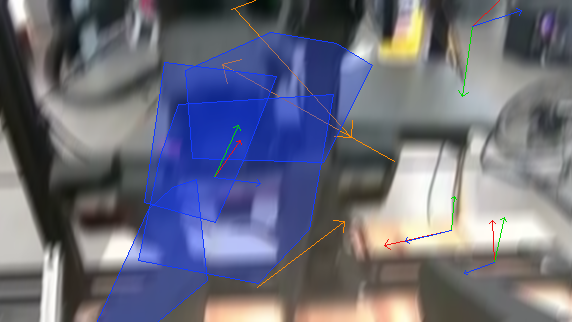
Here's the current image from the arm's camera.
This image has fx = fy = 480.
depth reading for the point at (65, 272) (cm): 65.0
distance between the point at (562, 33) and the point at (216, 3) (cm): 524.2
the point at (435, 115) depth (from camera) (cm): 94.4
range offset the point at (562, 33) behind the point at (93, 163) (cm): 438.9
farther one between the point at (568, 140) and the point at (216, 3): point at (568, 140)
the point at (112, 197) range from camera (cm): 25.1
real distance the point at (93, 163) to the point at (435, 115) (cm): 80.7
